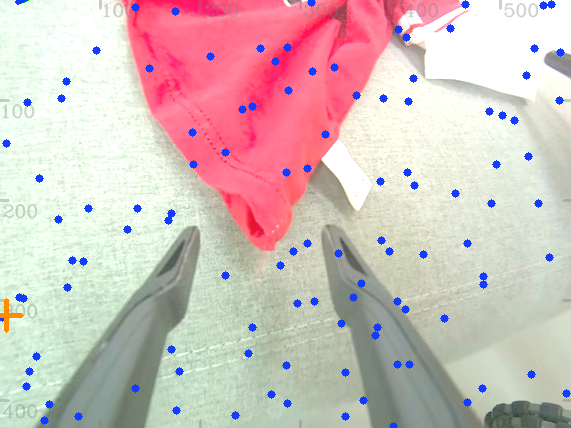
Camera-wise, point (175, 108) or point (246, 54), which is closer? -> Point (175, 108).
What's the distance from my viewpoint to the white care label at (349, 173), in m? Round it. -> About 0.17m.
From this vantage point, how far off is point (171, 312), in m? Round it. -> About 0.08m.
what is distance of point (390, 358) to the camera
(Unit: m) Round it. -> About 0.07m.
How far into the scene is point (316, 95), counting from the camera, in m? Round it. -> About 0.16m.
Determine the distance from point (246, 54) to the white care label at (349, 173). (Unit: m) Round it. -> About 0.09m.
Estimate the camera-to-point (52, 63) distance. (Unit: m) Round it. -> About 0.14m.
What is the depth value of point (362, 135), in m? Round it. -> About 0.19m.
